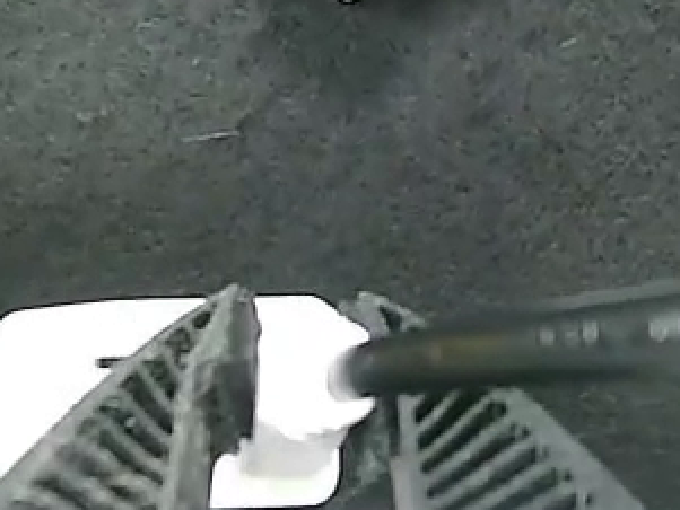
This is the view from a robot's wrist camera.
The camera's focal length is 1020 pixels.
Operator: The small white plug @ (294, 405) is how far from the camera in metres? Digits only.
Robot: 0.12
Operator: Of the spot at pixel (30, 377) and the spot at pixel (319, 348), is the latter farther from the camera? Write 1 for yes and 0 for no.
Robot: 0
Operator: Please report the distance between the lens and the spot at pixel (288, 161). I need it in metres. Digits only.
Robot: 0.17
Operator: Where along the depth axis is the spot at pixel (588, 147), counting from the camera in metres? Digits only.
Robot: 0.17
